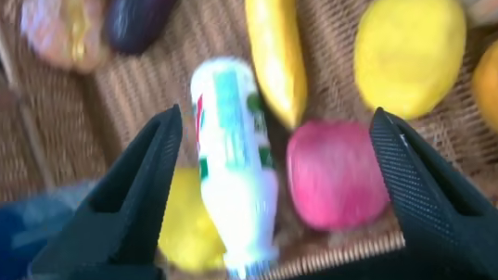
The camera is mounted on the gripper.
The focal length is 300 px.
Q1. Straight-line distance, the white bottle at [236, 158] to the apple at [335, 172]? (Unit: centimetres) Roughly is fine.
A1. ~6 centimetres.

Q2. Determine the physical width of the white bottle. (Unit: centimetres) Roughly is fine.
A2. ~5 centimetres.

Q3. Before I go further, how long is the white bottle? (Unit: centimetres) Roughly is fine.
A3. ~15 centimetres.

